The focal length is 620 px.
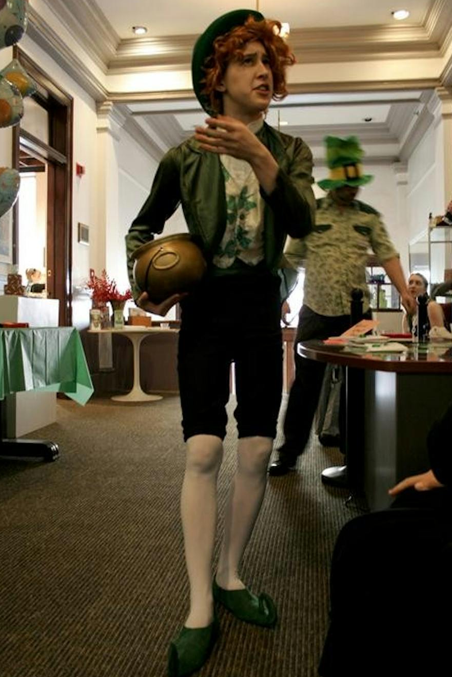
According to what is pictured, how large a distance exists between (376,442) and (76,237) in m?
5.29

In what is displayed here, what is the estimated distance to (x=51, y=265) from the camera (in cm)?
639

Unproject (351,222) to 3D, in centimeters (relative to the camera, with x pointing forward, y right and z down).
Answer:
(293, 60, -55)

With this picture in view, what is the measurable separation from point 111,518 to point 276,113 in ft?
25.2

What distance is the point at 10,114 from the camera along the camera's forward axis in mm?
3236

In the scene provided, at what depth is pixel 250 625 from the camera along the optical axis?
1504 millimetres

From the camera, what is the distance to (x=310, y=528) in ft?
7.30

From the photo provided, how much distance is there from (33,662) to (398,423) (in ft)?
3.26

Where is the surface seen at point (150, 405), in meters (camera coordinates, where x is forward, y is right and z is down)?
(5.71, -0.69, 0.62)

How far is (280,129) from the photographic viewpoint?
9846 mm

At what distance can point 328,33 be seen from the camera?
6.53 meters

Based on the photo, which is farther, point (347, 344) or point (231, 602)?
point (347, 344)

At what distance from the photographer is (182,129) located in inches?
387

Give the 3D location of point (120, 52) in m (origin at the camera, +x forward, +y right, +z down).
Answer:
(6.89, -1.17, -3.18)

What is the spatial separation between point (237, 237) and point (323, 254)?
1596 mm

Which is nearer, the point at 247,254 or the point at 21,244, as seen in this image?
the point at 247,254

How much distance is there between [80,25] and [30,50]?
89cm

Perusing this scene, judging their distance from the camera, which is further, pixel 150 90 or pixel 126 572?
pixel 150 90

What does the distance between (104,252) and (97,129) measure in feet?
4.68

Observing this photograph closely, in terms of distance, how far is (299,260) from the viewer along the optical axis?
3.07 metres

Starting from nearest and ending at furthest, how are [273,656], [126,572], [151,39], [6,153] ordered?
[273,656], [126,572], [6,153], [151,39]

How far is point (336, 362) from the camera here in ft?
5.26

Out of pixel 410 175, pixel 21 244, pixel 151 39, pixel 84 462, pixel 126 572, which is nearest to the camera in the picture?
pixel 126 572
